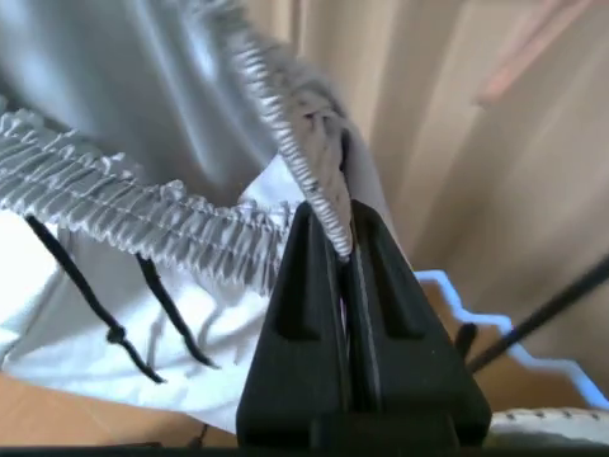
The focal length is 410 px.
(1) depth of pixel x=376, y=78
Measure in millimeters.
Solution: 774 mm
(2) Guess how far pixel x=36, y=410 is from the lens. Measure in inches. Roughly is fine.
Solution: 42 in
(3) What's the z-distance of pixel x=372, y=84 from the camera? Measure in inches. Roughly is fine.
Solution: 31 in
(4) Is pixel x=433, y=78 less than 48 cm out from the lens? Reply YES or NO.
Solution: NO
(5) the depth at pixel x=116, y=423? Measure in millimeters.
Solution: 1056 mm
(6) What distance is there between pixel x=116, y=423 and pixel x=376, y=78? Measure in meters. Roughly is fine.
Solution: 1.04 m
